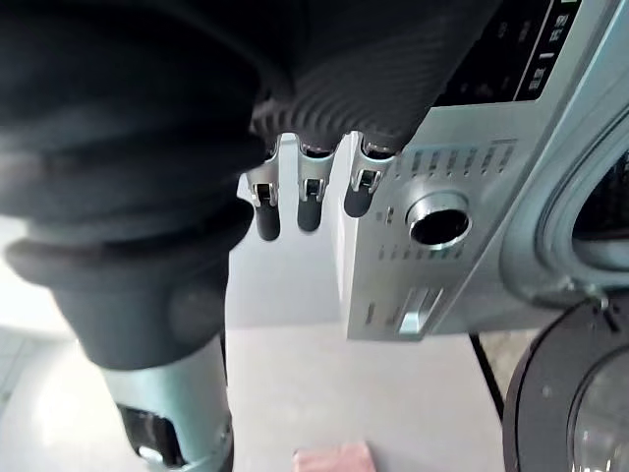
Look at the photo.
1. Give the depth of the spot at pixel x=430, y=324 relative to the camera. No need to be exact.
41 cm.
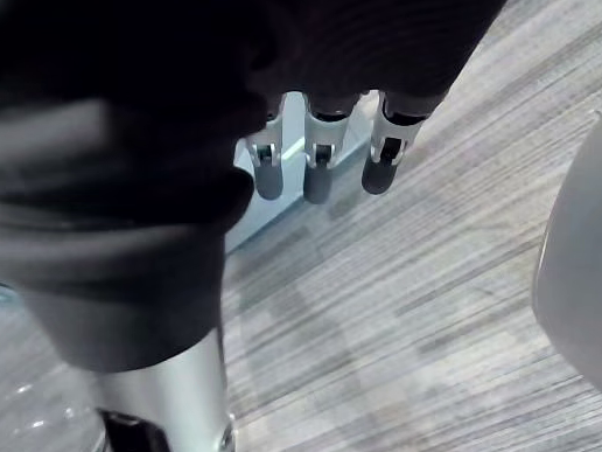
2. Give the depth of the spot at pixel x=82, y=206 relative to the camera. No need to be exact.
5 cm.
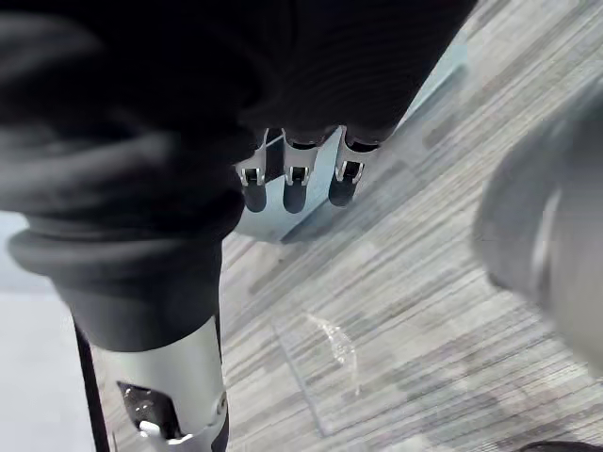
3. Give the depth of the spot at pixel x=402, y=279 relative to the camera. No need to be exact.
58 cm.
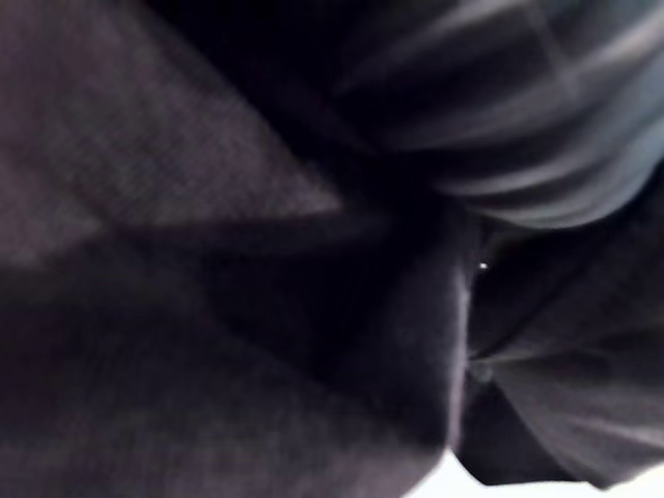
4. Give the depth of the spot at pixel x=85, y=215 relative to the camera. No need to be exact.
5 cm.
